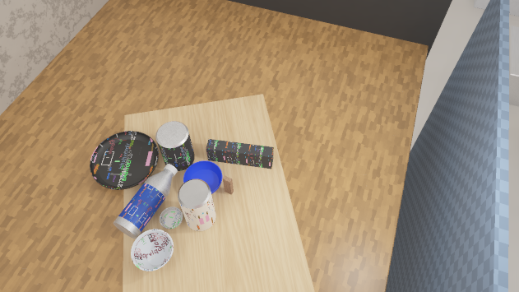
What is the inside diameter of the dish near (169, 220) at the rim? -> 2 inches
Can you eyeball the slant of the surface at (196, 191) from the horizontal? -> 0°
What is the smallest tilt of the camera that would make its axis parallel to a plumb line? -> 33°
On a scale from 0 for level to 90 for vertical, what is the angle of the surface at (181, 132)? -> 1°
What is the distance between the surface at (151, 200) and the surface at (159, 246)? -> 4 inches
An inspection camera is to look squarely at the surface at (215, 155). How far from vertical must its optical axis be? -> 90°
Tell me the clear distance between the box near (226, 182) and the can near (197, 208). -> 2 inches
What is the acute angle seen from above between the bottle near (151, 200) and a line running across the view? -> 62°
